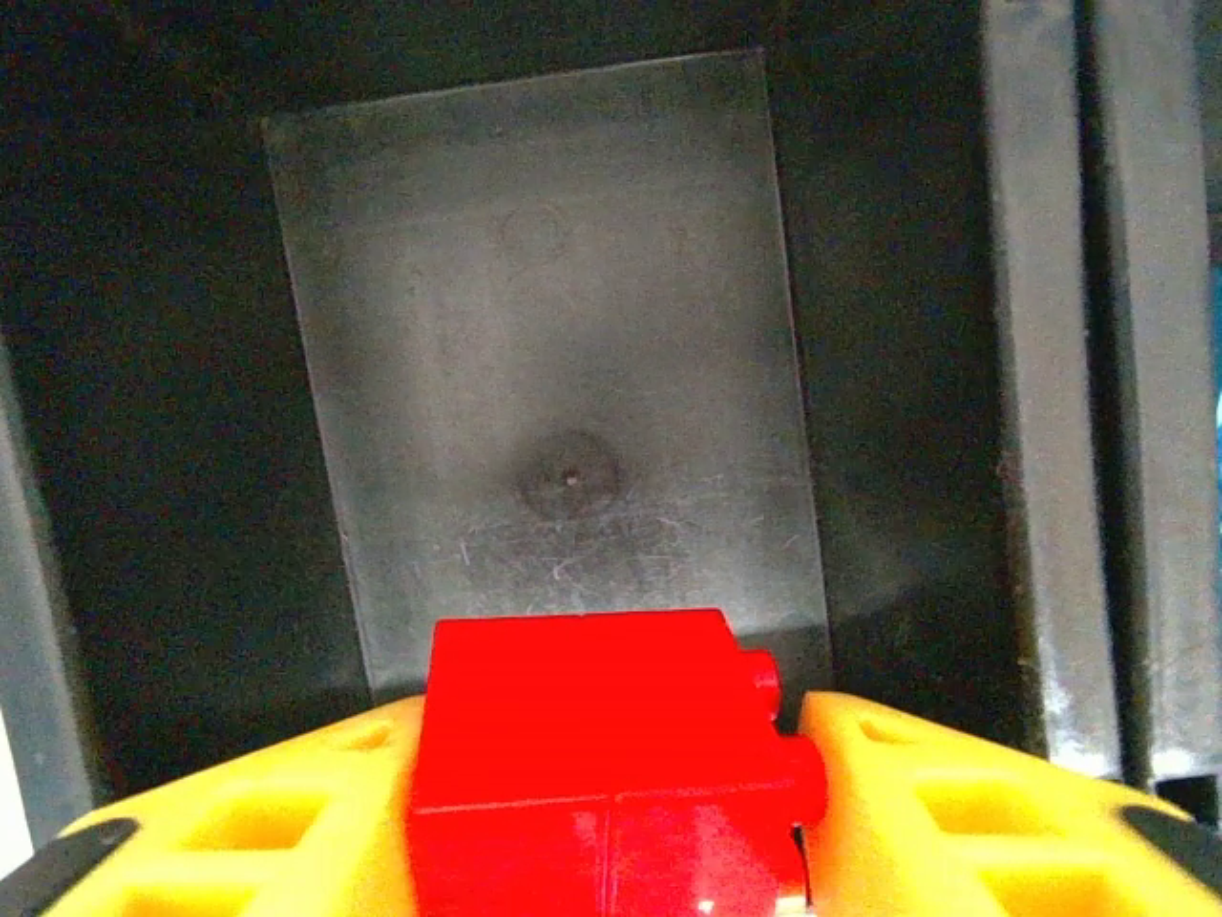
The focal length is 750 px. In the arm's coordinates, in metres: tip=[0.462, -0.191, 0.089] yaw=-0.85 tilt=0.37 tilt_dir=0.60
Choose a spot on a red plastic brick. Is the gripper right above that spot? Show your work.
Red plastic brick: pixel (590, 746)
Spot straight below the gripper: (624, 737)
Gap right in the picture ~ -0.004 m
Gap up in the picture ~ 0.006 m
Picture right, in the arm's axes = (cos(yaw), sin(yaw)) = (cos(-0.85), sin(-0.85)) = (0.660, -0.751)
Picture up, in the arm's axes = (-sin(yaw), cos(yaw)) = (0.751, 0.660)
Move = gap right * picture right + gap up * picture up = -0.004 * (0.660, -0.751) + 0.006 * (0.751, 0.660) = (0.002, 0.007) m
Target = tip + move = (0.462, -0.191) + (0.002, 0.007) = (0.464, -0.184) m
Distance to move = sqrt(0.002**2 + 0.007**2) = 0.007 m
Lined up (within 0.02 m)? 0.007 < 0.02, so yes
